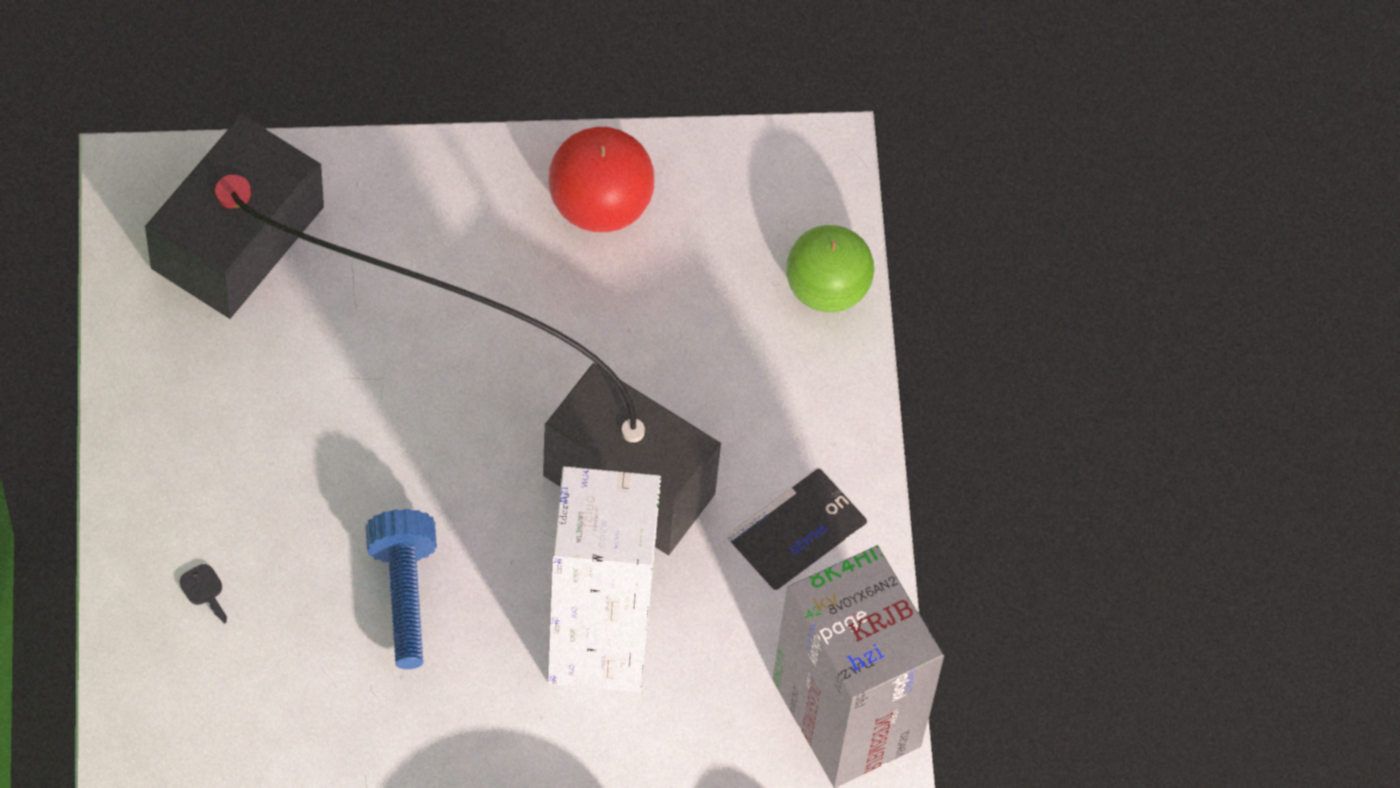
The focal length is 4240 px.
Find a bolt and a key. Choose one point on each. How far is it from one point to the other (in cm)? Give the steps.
Bolt: pixel (402, 554), depth ≈ 289.7 cm
Key: pixel (203, 588), depth ≈ 291.0 cm
Gap across the image ≈ 14.0 cm
Depth gap = 291.0 − 289.7 = 1.3 cm
Distance = √(gap across the image² + depth gap²) = √(14.0² + 1.3²) = 14.1 cm
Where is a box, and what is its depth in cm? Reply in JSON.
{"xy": [856, 666], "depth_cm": 273.9}
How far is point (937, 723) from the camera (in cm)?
365.6
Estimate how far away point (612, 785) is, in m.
2.863
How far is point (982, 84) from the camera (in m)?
3.950
